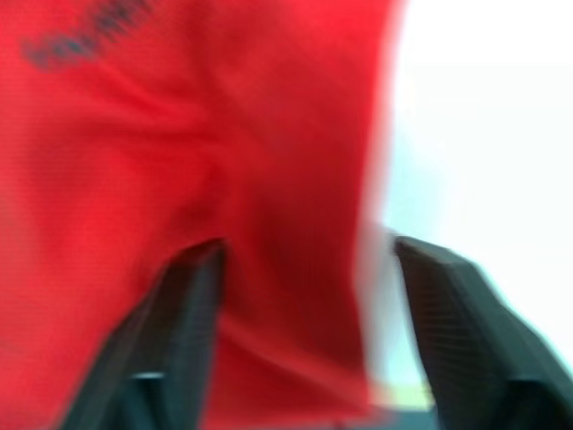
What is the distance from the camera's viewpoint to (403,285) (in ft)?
0.294

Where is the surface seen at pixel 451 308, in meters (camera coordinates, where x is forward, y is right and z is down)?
(0.071, 0.032, 0.018)

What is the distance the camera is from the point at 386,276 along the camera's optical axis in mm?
95

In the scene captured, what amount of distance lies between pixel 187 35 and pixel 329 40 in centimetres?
3.4

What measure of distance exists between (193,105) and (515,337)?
0.269 ft

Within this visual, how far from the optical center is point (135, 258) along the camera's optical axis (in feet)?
0.315

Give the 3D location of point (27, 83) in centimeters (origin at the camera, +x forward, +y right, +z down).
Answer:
(9.2, -6.4, -3.3)

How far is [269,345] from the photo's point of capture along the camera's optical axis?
90 mm

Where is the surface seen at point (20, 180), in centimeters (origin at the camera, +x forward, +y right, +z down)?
(9.5, -6.7, -0.9)

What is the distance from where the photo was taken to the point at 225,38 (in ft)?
0.264

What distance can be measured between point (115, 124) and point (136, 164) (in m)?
0.011

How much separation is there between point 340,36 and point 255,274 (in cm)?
5.6

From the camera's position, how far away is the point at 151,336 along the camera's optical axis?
6.4 cm

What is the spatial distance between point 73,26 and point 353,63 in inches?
2.69

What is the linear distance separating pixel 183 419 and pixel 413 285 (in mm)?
54

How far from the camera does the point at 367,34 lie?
0.072m

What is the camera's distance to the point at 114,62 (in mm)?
90

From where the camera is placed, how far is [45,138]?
0.309 feet
